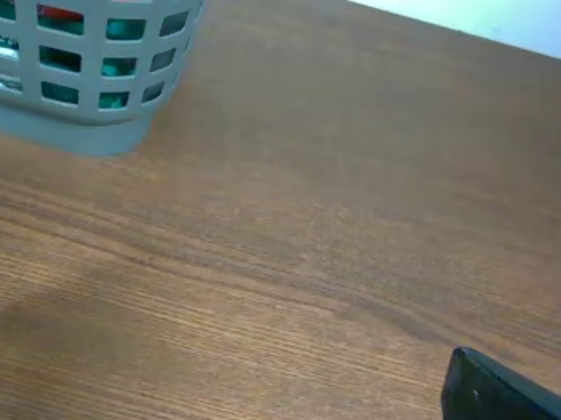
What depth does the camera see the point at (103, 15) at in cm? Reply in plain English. Measured from the camera, the point at (103, 15) is 22.2 centimetres away.
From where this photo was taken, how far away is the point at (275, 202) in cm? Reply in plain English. The point at (275, 202) has a depth from the camera of 33.6 centimetres.
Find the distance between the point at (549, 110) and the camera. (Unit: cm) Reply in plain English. Looking through the camera, the point at (549, 110) is about 54.2 centimetres away.
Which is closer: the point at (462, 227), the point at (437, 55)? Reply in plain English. Of the point at (462, 227) and the point at (437, 55), the lower depth value goes to the point at (462, 227).
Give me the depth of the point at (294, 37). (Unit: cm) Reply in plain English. The photo places the point at (294, 37) at a depth of 49.6 centimetres.
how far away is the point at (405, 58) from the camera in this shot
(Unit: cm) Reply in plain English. The photo places the point at (405, 58) at a depth of 53.3 centimetres.
